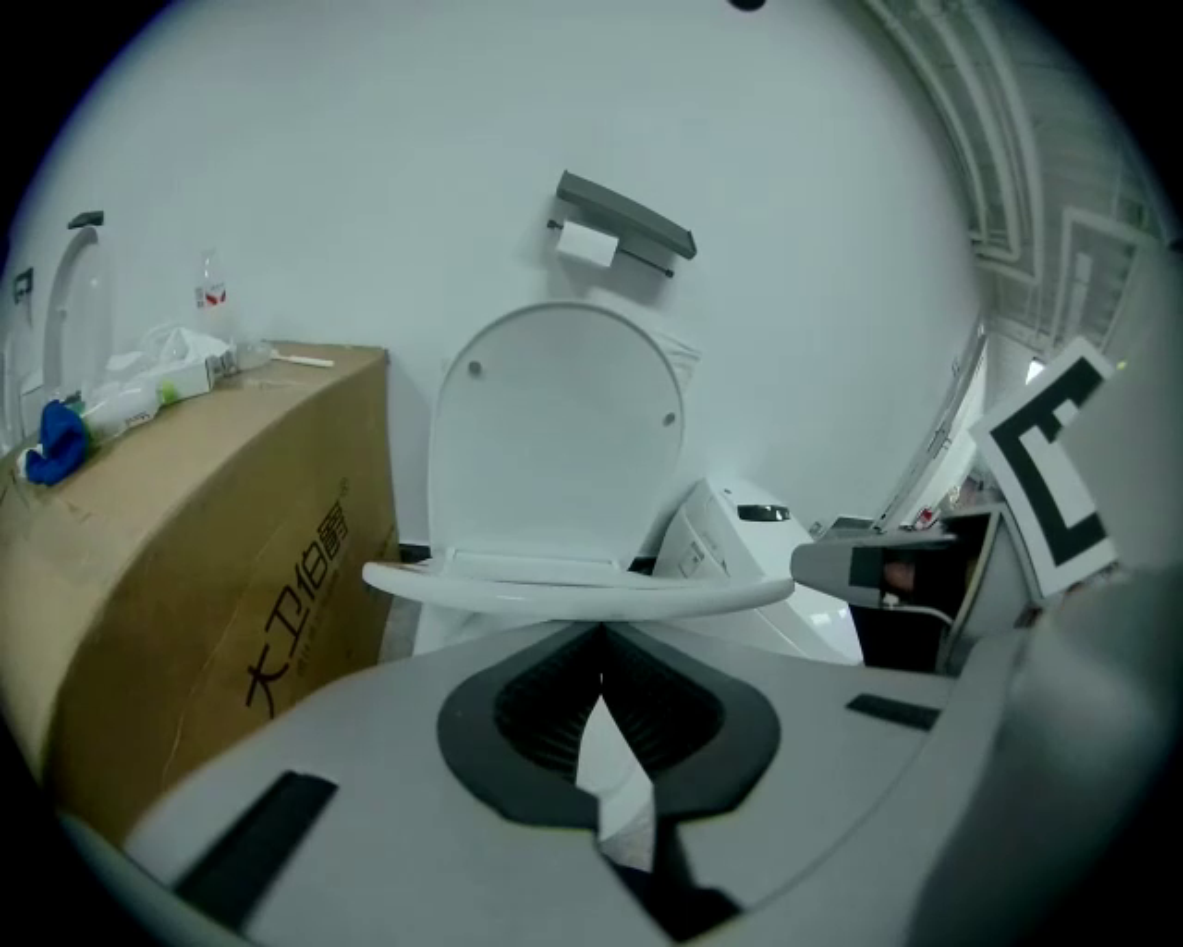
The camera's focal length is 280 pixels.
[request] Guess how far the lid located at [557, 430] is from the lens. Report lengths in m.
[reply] 0.362 m
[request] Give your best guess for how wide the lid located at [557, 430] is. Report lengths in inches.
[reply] 13.6 in
